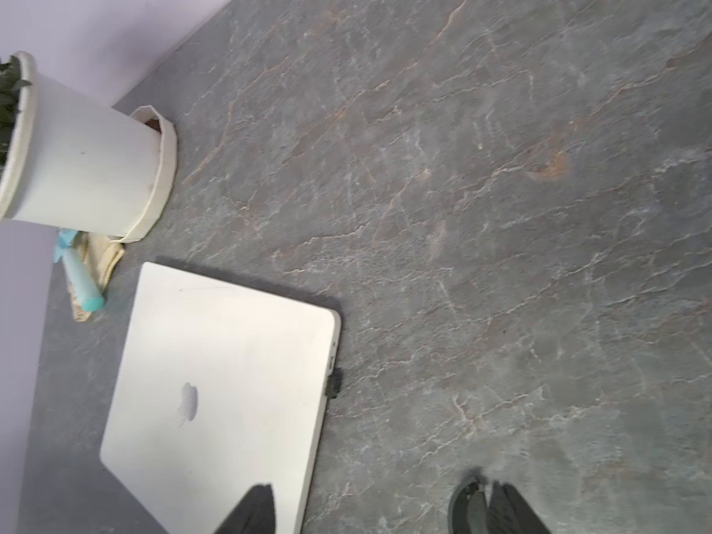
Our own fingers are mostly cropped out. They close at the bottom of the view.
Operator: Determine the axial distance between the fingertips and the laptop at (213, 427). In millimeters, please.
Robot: approx. 196 mm
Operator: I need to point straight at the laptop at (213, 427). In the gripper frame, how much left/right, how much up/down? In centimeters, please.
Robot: left by 14.5 cm, down by 17.3 cm
